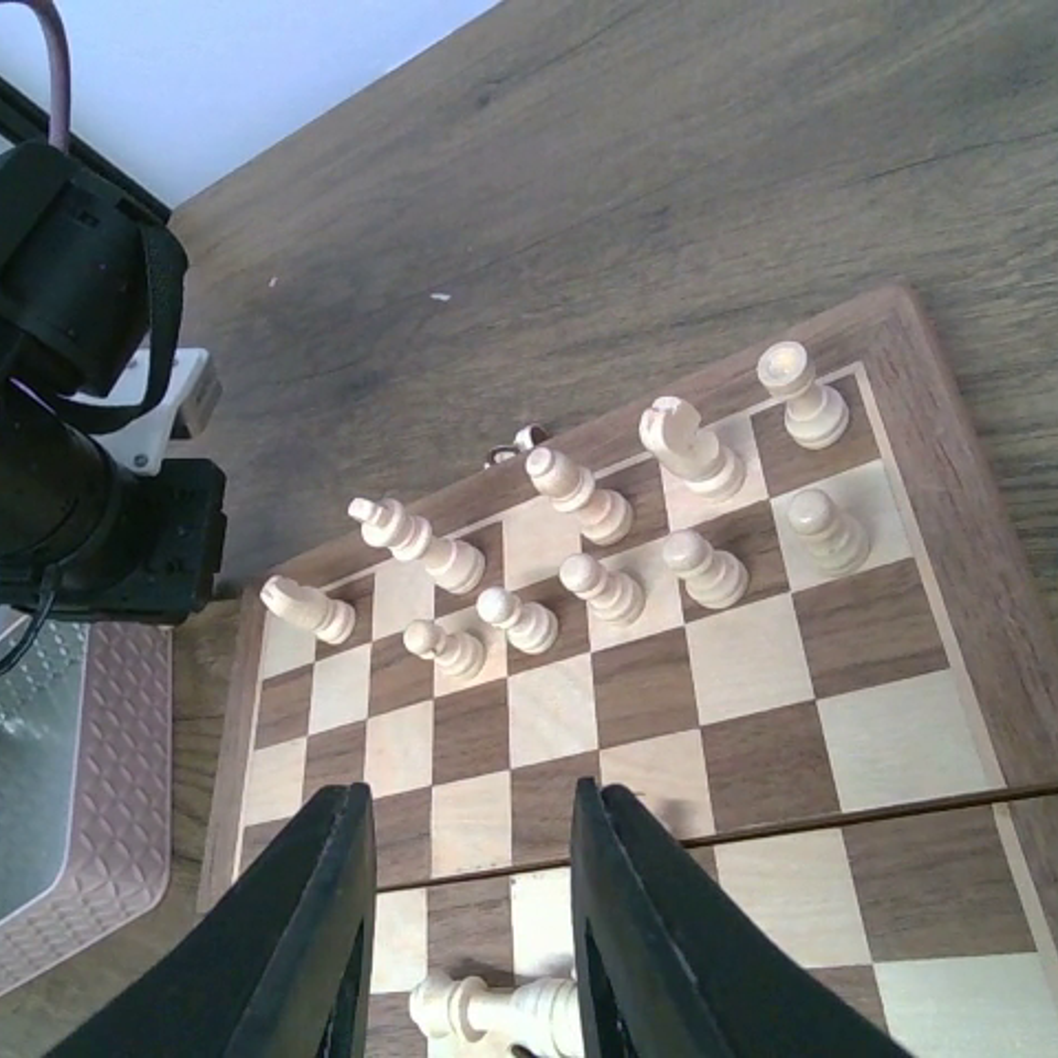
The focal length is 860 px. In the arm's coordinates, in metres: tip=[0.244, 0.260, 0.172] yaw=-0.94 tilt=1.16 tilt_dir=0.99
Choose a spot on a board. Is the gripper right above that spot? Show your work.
Board: at (904, 684)
Where the gripper would land: (866, 965)
Error right in the image ≈ 0.023 m
Error up in the image ≈ 0.057 m
Image right, in the arm's axes = (cos(yaw), sin(yaw)) = (cos(-0.94), sin(-0.94)) = (0.590, -0.808)
Image up, in the arm's axes = (-sin(yaw), cos(yaw)) = (0.808, 0.590)
Move = error right · image right + error up · image up = 0.023 · (0.590, -0.808) + 0.057 · (0.808, 0.590) = (0.060, 0.015) m
Goal = tip + move = (0.244, 0.260) + (0.060, 0.015) = (0.304, 0.275) m
Length of the move = √(0.060² + 0.015²) = 0.062 m
Lined up (within 0.02 m)? 0.062 ≥ 0.02, so no
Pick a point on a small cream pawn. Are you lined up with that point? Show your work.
Small cream pawn: at (816, 408)
Where the gripper would land: (866, 965)
Error right in the image ≈ 0.025 m, ignoring height (the point only appears left of the landing spot because of the viewpoint)
Error up in the image ≈ 0.131 m
Image right, in the arm's axes = (cos(yaw), sin(yaw)) = (cos(-0.94), sin(-0.94)) = (0.590, -0.808)
Image up, in the arm's axes = (-sin(yaw), cos(yaw)) = (0.808, 0.590)
Move = error right · image right + error up · image up = 0.025 · (0.590, -0.808) + 0.131 · (0.808, 0.590) = (0.121, 0.057) m
Goal = tip + move = (0.244, 0.260) + (0.121, 0.057) = (0.365, 0.317) m
Length of the move = √(0.121² + 0.057²) = 0.134 m
Lined up (within 0.02 m)? 0.134 ≥ 0.02, so no
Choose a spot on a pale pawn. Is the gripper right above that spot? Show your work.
Pale pawn: at (292, 600)
Where the gripper would land: (866, 965)
Error right in the image ≈ -0.159 m
Error up in the image ≈ 0.128 m
Image right, in the arm's axes = (cos(yaw), sin(yaw)) = (cos(-0.94), sin(-0.94)) = (0.590, -0.808)
Image up, in the arm's axes = (-sin(yaw), cos(yaw)) = (0.808, 0.590)
Move = error right · image right + error up · image up = -0.159 · (0.590, -0.808) + 0.128 · (0.808, 0.590) = (0.010, 0.204) m
Goal = tip + move = (0.244, 0.260) + (0.010, 0.204) = (0.254, 0.464) m
Length of the move = √(0.010² + 0.204²) = 0.204 m
Lined up (within 0.02 m)? 0.204 ≥ 0.02, so no
